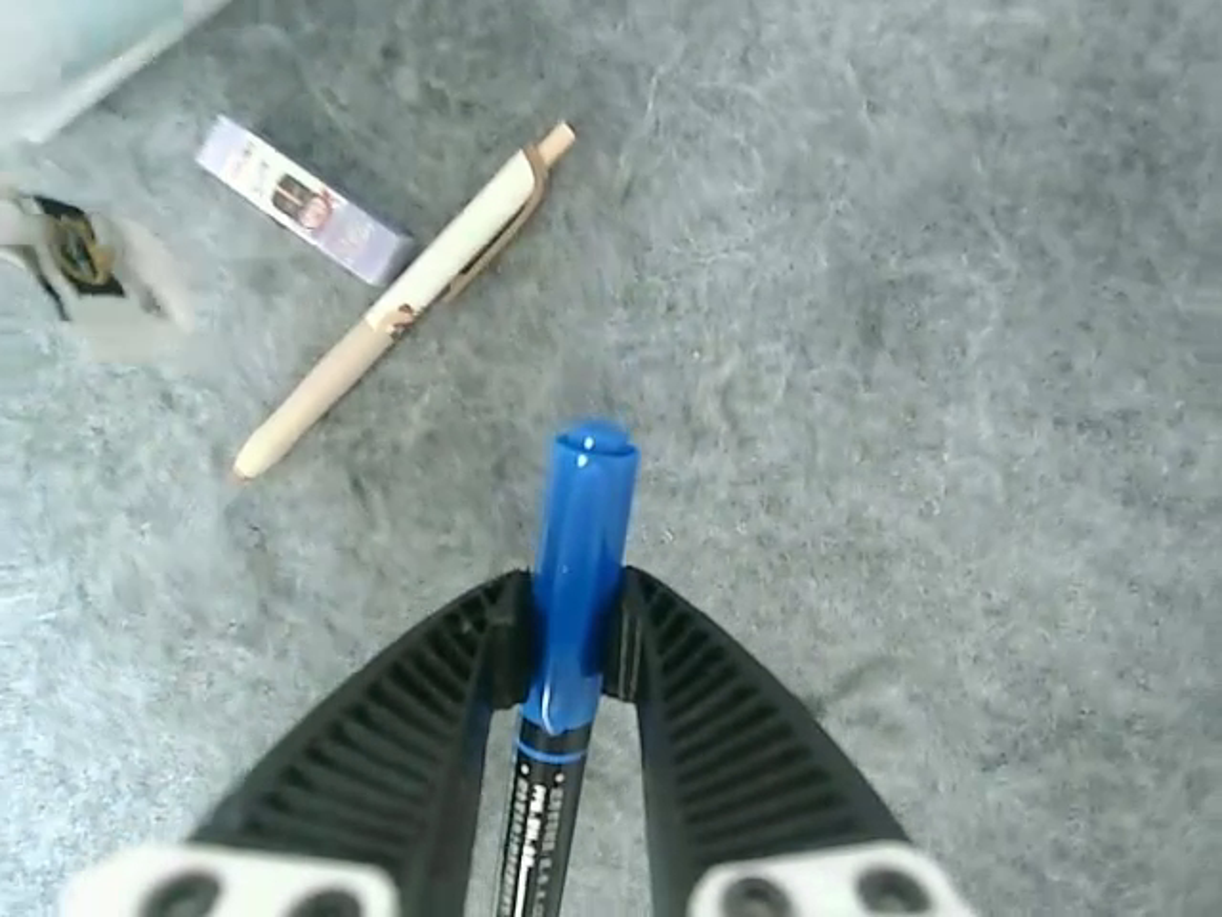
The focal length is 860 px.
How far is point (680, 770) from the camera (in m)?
0.10
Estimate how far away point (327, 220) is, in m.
0.25
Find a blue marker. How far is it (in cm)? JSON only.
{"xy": [579, 564], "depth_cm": 12.6}
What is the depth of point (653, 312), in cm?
24.9
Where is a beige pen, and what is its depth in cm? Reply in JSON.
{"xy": [489, 220], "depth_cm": 24.2}
